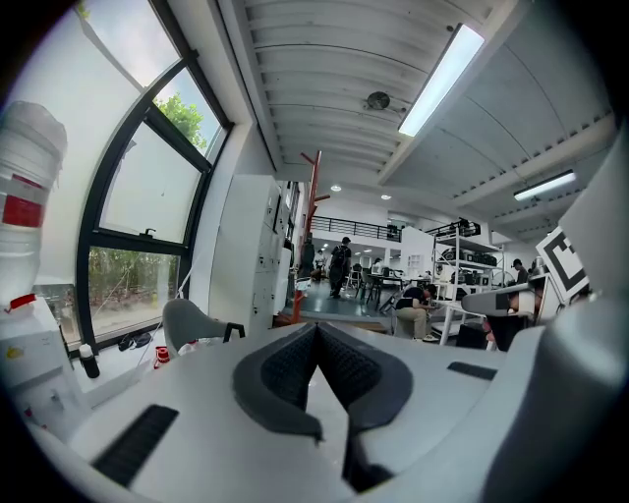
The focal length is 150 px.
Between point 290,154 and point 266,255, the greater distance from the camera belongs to point 290,154.
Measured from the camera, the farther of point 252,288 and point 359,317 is point 359,317.
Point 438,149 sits five feet from the camera.
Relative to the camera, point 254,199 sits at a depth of four feet.
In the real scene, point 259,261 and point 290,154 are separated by seven feet, point to point.
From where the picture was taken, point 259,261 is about four feet away.
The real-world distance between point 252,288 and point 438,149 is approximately ten feet.
